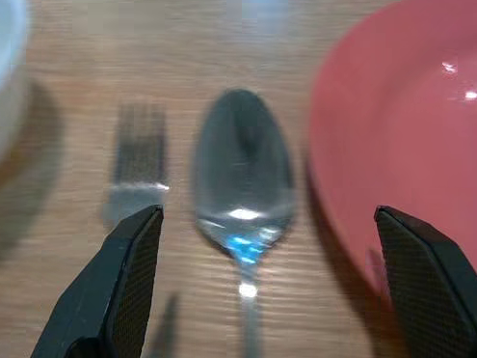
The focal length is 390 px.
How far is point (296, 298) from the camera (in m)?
0.113
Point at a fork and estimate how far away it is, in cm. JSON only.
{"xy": [137, 187], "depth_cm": 15.2}
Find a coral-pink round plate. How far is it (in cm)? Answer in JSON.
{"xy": [422, 119], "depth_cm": 16.0}
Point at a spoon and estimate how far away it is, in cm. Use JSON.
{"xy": [244, 189], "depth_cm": 13.8}
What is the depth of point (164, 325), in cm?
12.1
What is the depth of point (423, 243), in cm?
8.5
